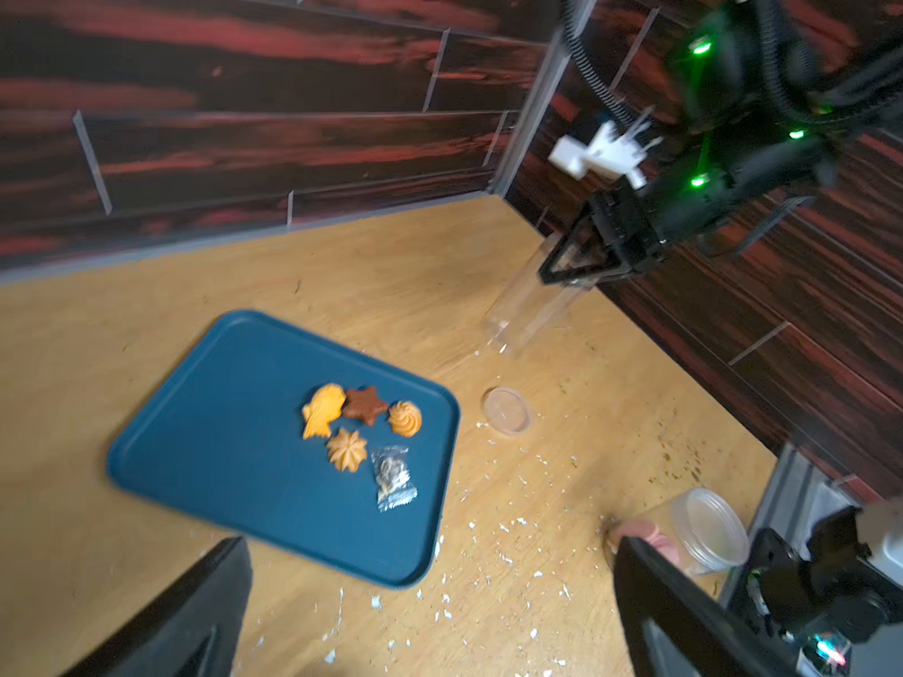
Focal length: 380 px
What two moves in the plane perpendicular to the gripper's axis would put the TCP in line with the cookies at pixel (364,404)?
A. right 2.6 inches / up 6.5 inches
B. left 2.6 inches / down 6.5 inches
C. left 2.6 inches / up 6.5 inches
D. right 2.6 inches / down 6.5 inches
B. left 2.6 inches / down 6.5 inches
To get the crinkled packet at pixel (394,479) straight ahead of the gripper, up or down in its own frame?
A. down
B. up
A. down
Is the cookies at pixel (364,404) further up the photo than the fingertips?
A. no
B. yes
B. yes
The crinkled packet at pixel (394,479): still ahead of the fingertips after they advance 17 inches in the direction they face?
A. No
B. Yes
A. No
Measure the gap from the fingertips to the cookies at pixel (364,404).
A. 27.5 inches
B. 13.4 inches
B. 13.4 inches
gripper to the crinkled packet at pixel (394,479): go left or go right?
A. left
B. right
A. left
